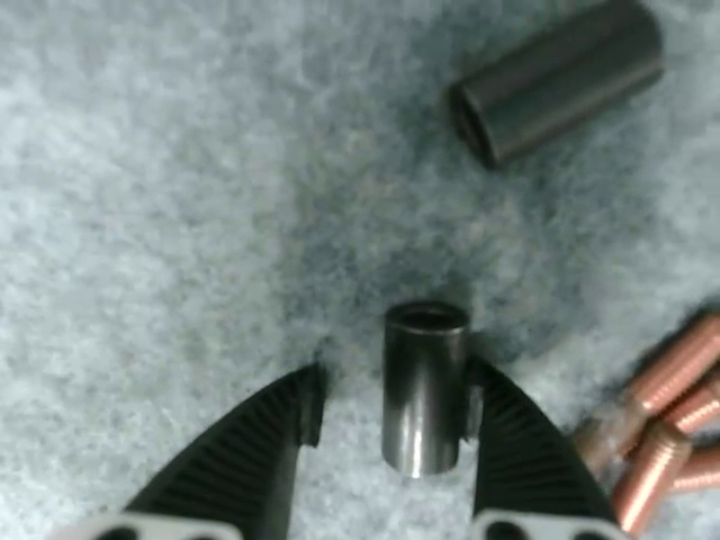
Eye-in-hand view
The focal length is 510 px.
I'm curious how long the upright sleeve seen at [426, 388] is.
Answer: About 1.5 in.
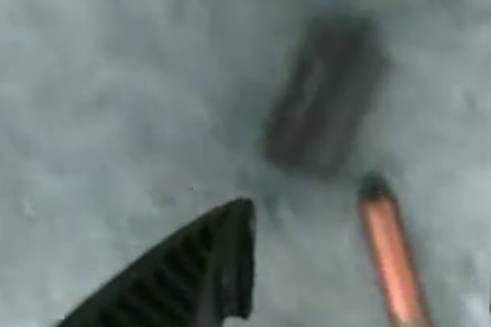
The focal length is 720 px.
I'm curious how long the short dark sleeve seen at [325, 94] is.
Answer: About 1.6 in.
